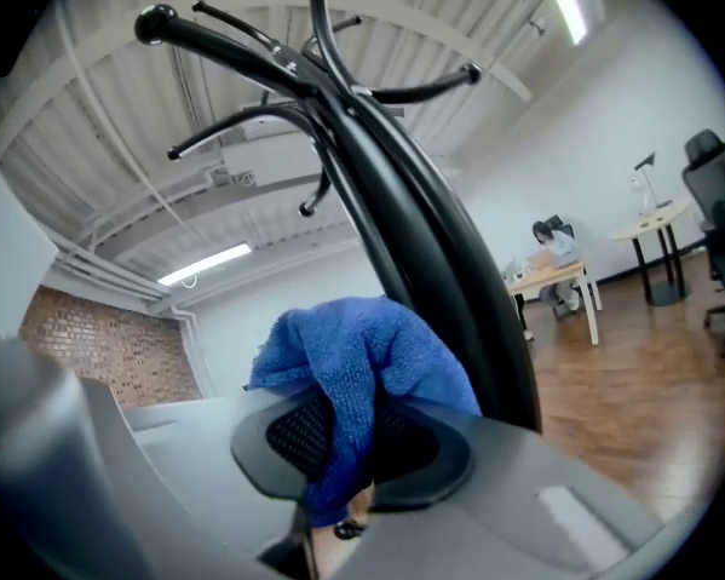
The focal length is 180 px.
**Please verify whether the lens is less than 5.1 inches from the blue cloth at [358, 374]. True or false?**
true

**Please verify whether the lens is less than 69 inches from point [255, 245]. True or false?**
false

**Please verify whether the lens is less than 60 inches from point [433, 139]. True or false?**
false

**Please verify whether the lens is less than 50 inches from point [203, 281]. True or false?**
false

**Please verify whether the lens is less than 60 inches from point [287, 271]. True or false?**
false

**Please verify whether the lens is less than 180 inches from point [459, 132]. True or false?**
true

